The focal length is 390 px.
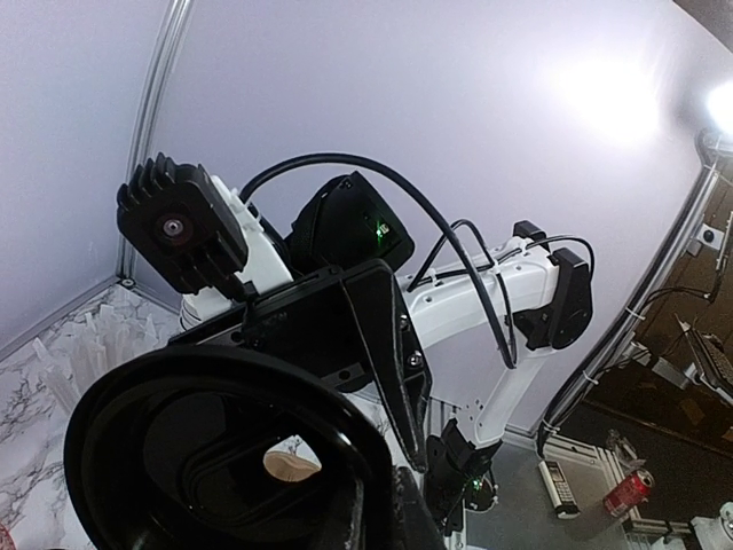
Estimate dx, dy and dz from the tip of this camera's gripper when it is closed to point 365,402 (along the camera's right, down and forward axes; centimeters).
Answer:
(-1.6, 17.2, 61.2)

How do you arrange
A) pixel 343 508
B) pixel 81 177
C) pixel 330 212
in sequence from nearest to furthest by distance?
pixel 343 508 → pixel 330 212 → pixel 81 177

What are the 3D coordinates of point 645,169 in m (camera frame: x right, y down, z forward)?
(0.488, -0.204, 0.557)

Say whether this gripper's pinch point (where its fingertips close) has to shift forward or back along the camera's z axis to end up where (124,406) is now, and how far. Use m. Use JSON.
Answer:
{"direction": "back", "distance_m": 0.021}

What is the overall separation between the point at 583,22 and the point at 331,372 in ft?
2.221

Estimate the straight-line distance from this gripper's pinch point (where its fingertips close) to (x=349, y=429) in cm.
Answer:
2.5

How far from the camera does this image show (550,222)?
624 millimetres

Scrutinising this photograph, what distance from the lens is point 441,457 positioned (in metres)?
0.584

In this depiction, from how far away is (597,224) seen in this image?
2.004 feet

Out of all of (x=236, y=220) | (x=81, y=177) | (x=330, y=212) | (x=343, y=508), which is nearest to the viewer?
(x=343, y=508)

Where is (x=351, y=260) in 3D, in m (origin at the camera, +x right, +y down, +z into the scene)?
(-0.014, -0.014, 0.244)

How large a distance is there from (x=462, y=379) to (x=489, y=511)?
28.5 cm

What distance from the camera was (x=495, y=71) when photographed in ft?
1.782

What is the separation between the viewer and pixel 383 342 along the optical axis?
0.143m

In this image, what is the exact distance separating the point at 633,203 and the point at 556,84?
0.256 meters

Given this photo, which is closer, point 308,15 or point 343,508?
point 343,508

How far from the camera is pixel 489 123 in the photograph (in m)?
0.577

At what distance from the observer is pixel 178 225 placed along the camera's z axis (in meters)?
0.128

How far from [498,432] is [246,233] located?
456 mm

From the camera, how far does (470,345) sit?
0.743m

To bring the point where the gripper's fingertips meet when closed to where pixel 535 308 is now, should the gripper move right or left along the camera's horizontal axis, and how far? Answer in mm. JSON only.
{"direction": "right", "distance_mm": 171}

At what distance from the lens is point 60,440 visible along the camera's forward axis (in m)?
0.377

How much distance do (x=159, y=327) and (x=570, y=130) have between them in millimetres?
820

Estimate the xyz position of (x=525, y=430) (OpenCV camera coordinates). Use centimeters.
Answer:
(34.2, 33.3, 78.7)

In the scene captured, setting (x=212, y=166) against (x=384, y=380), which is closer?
(x=384, y=380)

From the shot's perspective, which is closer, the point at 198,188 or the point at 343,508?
the point at 343,508

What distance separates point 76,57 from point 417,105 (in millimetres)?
556
